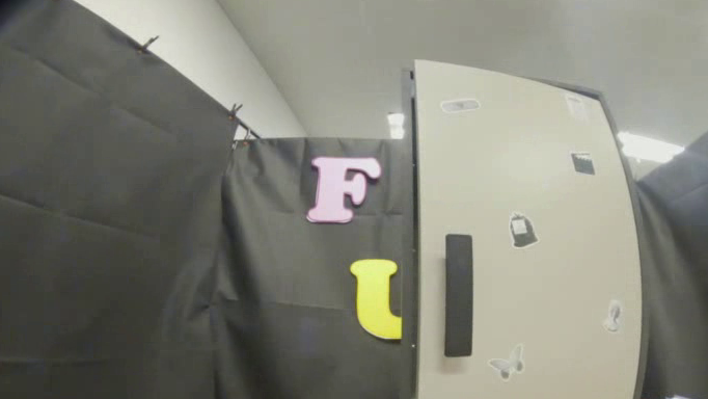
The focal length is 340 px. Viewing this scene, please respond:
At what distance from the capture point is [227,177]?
1524 mm

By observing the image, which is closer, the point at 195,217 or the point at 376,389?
the point at 376,389

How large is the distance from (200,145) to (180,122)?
18.5cm

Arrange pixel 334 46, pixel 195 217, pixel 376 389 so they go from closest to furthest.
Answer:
pixel 376 389 → pixel 195 217 → pixel 334 46

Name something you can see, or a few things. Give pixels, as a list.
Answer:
- dark vertical handle [458, 296]
- cabinet [521, 309]

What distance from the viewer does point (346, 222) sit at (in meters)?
1.44

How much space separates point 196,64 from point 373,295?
2230 mm

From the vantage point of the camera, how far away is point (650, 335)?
0.76m

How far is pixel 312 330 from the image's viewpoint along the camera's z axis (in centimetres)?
116.6

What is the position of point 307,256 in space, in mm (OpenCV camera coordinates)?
(-194, 262, 1351)

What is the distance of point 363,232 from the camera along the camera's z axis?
1.42 metres

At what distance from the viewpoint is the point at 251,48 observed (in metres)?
2.88

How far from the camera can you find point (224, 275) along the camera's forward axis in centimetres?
127.6

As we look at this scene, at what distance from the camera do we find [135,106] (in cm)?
110.7

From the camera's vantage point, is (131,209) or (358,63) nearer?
(131,209)

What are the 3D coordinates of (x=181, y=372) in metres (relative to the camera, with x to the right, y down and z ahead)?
(-0.712, 0.723, 1.018)

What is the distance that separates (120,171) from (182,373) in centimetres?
91.8

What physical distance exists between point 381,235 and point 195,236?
0.83 meters
